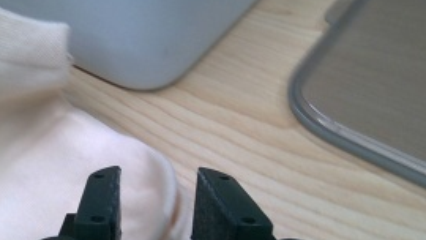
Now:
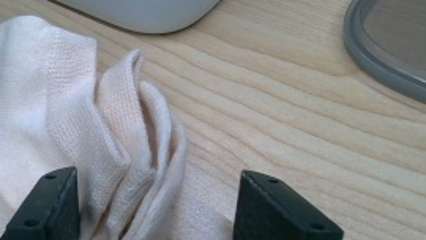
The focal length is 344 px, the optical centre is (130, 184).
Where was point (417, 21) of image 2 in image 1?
[342, 87]
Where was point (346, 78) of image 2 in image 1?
[289, 130]
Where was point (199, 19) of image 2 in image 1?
[177, 78]
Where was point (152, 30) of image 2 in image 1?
[140, 88]
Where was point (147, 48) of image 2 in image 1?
[137, 101]
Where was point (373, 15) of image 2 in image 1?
[310, 80]
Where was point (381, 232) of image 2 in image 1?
out of view
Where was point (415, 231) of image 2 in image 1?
out of view
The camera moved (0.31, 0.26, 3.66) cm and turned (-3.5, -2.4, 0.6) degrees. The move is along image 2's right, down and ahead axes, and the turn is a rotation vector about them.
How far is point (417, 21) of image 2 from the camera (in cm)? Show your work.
In image 1: (342, 87)
Lens distortion: small
With the camera's turn undone = (342, 87) rotated by (3.5, 2.4, -0.6) degrees = (366, 58)
Shift in x = 366 - 417 = -51 px
Pixels from centre = 366 - 130 = 236 px
Depth = (focal length * move right - pixels from centre * move ahead) / shift = (344 * 0.31 - 236 * 3.66) / (-51) = (106.64 - 863.76) / (-51) = -757.12 / (-51) = 14.8 cm
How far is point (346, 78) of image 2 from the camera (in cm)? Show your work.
In image 1: (289, 130)
Lens distortion: small
With the camera's turn undone = (289, 130) rotated by (3.5, 2.4, -0.6) degrees = (308, 105)
Shift in x = 308 - 346 = -38 px
Pixels from centre = 308 - 130 = 178 px
Depth = (focal length * move right - pixels from centre * move ahead) / shift = (344 * 0.31 - 178 * 3.66) / (-38) = (106.64 - 651.48) / (-38) = -544.84 / (-38) = 14.3 cm
